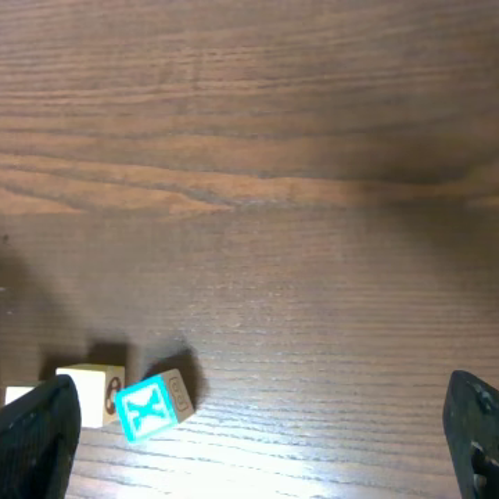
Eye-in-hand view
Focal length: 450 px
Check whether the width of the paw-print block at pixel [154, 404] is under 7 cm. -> Yep
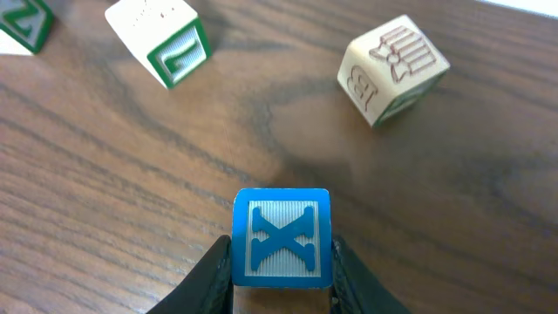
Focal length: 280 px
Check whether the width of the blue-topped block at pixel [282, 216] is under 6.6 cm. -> Yep
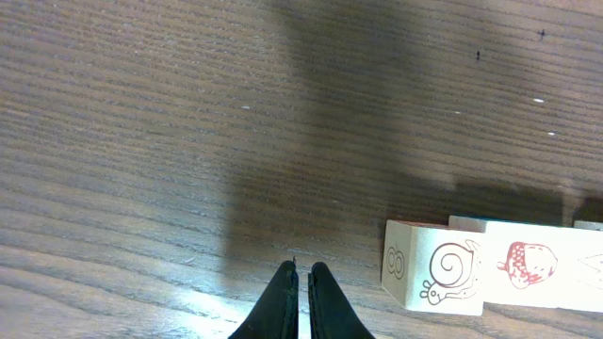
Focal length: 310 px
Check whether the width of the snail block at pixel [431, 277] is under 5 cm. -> Yep
